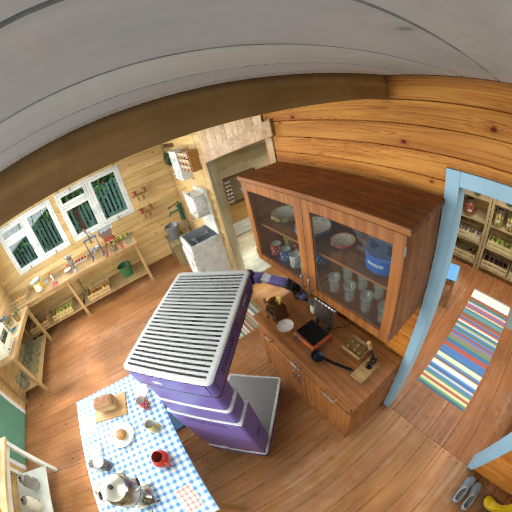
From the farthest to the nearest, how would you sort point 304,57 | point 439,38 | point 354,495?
point 354,495 > point 304,57 > point 439,38

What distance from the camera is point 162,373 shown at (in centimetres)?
101.1

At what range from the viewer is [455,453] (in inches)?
48.83

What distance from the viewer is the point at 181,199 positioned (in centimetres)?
469.6

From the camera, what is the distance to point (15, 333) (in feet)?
8.131

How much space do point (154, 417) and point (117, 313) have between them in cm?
275.8

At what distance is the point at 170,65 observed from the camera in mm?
215

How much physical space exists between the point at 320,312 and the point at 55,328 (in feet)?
15.501

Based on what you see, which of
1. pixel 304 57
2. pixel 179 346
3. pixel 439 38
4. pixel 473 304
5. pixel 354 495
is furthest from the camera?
pixel 473 304

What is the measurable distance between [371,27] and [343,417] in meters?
1.977

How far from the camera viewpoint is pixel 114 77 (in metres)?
0.180

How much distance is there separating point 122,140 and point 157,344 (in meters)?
1.002

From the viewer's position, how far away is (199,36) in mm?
148

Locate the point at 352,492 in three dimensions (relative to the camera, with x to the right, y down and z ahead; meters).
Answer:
(0.746, 1.828, 1.309)

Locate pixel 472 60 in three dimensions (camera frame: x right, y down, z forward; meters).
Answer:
(0.375, -0.339, 0.241)

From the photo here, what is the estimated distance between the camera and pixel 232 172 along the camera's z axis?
9.991 ft

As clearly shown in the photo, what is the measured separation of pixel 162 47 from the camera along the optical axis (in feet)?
0.487

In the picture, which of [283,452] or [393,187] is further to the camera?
[283,452]

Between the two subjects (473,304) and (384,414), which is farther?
(473,304)

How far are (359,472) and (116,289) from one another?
14.097 feet

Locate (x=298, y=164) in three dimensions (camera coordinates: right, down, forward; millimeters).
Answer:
(265, -571, 1534)

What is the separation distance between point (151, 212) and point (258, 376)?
3.555 m

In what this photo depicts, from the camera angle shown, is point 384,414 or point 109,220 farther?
point 109,220
